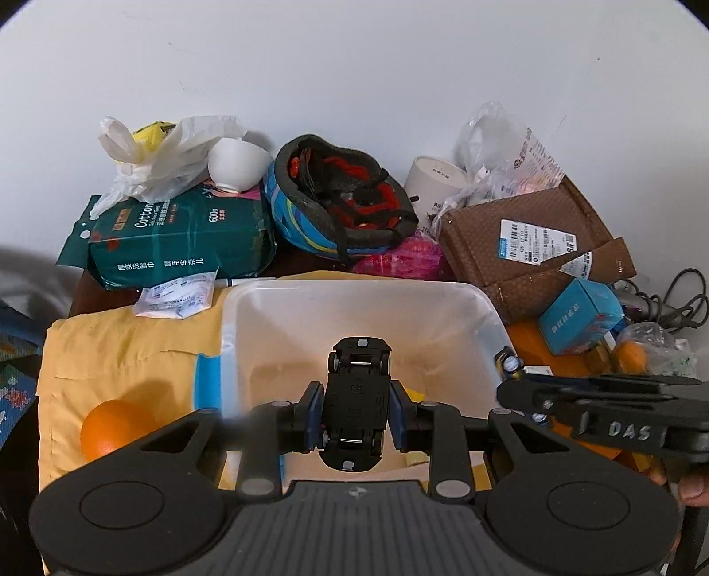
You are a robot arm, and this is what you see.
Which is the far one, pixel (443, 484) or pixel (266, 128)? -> pixel (266, 128)
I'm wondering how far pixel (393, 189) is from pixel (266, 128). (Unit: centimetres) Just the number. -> 24.7
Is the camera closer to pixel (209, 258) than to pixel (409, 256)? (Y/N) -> Y
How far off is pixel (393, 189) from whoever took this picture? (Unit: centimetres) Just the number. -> 56.0
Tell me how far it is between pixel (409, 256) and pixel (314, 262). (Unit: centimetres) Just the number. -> 15.1
